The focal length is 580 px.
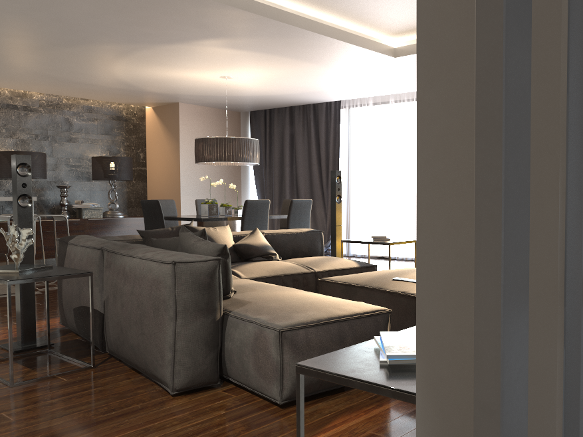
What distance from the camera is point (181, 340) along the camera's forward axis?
294cm

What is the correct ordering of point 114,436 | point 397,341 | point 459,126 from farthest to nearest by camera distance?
point 114,436
point 397,341
point 459,126

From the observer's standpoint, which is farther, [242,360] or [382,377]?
[242,360]

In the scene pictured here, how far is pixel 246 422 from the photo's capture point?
260cm

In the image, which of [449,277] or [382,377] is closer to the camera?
[449,277]

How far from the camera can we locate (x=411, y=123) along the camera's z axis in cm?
884

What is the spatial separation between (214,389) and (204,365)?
16 centimetres

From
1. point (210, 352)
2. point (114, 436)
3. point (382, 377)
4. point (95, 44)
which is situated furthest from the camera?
point (95, 44)

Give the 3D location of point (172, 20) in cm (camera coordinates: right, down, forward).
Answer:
(-100, -169, 513)

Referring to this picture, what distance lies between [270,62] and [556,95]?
6.21 m

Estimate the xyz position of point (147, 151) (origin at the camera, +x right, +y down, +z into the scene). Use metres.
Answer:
(-2.42, -1.13, 10.22)

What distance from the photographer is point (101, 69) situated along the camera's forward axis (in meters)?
7.17

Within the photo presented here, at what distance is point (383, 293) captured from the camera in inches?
148

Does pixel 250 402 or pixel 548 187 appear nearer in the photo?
pixel 548 187

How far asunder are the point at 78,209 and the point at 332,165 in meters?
3.93

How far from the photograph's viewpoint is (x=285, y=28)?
5.30 m

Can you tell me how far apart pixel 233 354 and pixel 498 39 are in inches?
106

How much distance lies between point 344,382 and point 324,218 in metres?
8.44

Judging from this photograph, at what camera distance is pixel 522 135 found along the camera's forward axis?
54 cm

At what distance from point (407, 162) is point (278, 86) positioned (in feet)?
7.70

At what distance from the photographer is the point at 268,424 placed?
2.56 meters

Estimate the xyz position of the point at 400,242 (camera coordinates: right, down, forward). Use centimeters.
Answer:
(104, 23, 549)

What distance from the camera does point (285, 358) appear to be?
2.72 m
